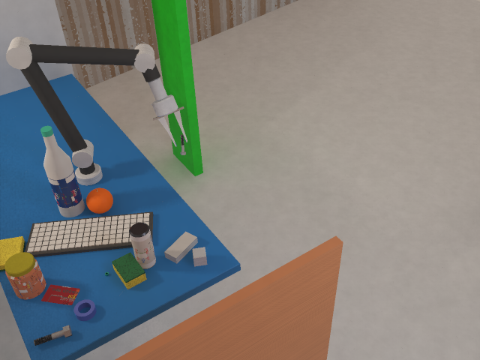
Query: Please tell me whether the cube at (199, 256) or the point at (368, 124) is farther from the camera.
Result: The point at (368, 124).
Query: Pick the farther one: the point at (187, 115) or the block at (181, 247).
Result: The point at (187, 115).
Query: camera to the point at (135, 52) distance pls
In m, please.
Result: 1.57 metres.
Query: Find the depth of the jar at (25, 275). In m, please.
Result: 1.30 metres.
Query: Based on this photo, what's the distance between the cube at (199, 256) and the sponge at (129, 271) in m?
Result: 0.19 metres.
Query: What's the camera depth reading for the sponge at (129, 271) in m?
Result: 1.37 metres.
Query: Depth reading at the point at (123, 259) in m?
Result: 1.41 metres.
